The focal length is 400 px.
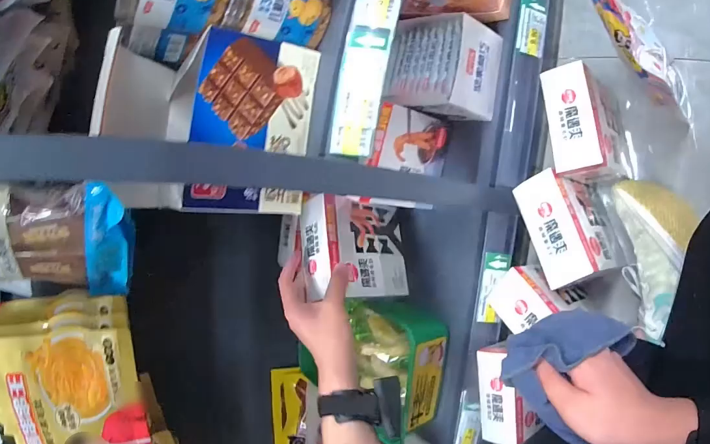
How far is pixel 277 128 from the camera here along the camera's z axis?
369 millimetres

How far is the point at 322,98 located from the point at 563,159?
0.28 metres

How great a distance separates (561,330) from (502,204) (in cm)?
25.8

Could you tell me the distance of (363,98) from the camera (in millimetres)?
357

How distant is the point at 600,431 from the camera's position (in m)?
0.23

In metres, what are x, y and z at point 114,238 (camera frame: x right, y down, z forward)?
(-0.206, 0.008, 0.294)

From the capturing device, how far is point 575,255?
39.6 centimetres

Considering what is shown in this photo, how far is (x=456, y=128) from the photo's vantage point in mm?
581

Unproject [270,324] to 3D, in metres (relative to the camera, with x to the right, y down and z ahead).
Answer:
(-0.175, 0.196, 0.769)

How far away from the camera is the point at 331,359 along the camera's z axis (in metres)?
0.43

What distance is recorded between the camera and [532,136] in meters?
0.52

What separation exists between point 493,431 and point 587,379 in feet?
0.90

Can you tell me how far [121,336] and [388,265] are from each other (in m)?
0.37

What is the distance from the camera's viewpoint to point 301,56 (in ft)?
1.24

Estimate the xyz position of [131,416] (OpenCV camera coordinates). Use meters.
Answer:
(-0.242, 0.181, 0.328)

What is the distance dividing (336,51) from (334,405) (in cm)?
36.5

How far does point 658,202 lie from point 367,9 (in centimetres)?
38.7

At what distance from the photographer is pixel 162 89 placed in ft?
1.41
